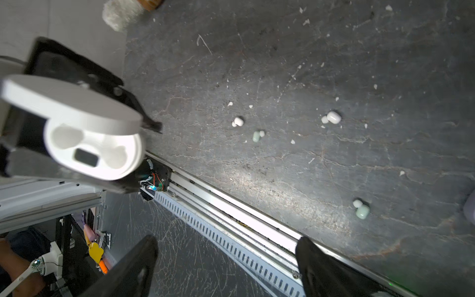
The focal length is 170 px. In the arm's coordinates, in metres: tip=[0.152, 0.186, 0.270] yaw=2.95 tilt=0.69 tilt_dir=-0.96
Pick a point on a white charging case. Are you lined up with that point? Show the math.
White charging case: pixel (93, 139)
Going straight down, the gripper lands at: (295, 175)
Gap right in the image: about -0.081 m
Gap up in the image: about 0.057 m
Image right, in the arm's axes = (cos(yaw), sin(yaw)) = (cos(2.95), sin(2.95)) = (-0.982, 0.190)
Image up, in the arm's axes = (-sin(yaw), cos(yaw)) = (-0.190, -0.982)
Move = gap right * image right + gap up * image up = -0.081 * (-0.982, 0.190) + 0.057 * (-0.190, -0.982) = (0.069, -0.071) m
Target = tip + move = (0.152, 0.186) + (0.069, -0.071) = (0.221, 0.115) m
Distance to move = sqrt(0.069^2 + (-0.071)^2) = 0.099 m
Lined up (within 0.02 m)? 0.099 >= 0.02, so no
